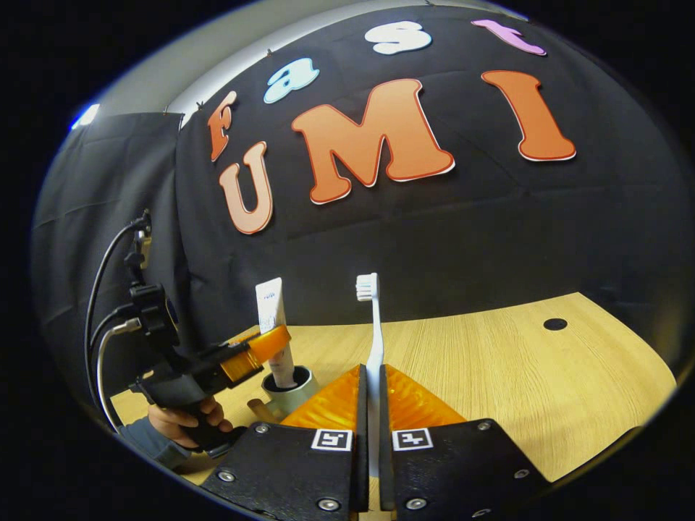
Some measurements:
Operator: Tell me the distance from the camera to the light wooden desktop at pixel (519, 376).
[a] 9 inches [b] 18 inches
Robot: a
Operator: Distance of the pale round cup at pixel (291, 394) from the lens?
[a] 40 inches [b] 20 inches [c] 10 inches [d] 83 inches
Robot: c
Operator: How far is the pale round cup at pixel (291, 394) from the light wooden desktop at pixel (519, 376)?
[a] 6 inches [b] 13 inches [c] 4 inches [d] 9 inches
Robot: b
